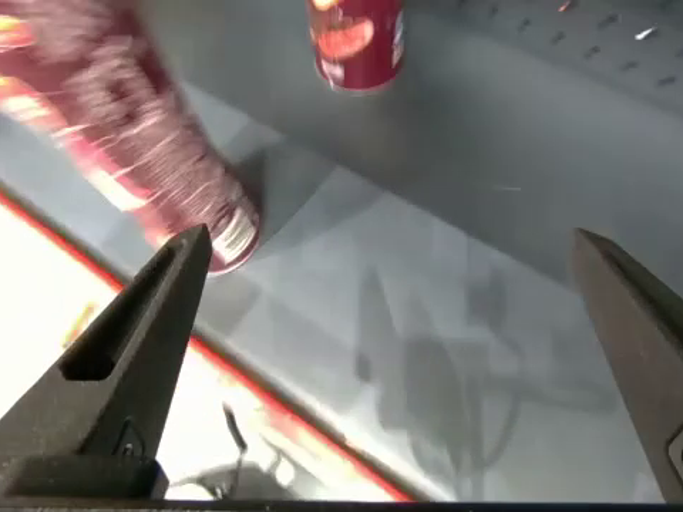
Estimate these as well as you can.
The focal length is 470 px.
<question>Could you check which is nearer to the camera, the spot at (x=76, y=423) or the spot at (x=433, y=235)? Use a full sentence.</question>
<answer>Weighing the spot at (x=76, y=423) against the spot at (x=433, y=235) for camera distance, the nearer is the spot at (x=76, y=423).</answer>
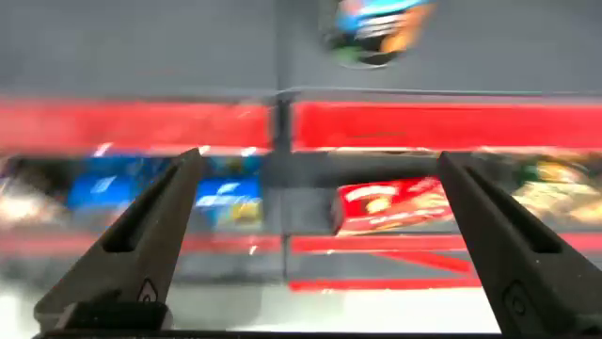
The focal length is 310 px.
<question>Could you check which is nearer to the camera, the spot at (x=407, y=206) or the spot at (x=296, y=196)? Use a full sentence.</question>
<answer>Weighing the spot at (x=407, y=206) against the spot at (x=296, y=196) for camera distance, the nearer is the spot at (x=407, y=206).</answer>
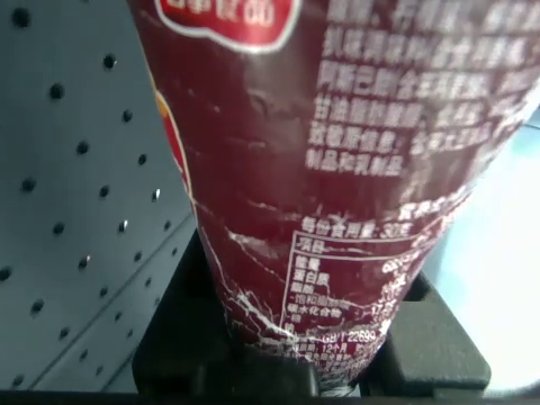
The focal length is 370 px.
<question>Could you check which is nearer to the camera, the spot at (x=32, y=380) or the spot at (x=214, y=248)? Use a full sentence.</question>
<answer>Weighing the spot at (x=32, y=380) against the spot at (x=214, y=248) for camera distance, the nearer is the spot at (x=214, y=248).</answer>
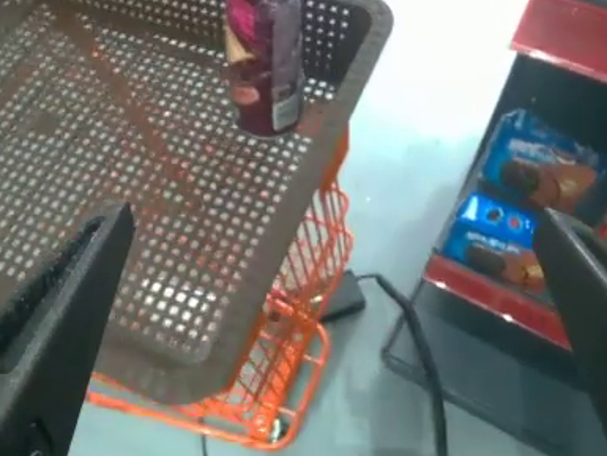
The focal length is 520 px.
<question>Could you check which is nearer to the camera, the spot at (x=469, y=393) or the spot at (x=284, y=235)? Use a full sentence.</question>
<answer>Weighing the spot at (x=469, y=393) against the spot at (x=284, y=235) for camera distance, the nearer is the spot at (x=284, y=235).</answer>
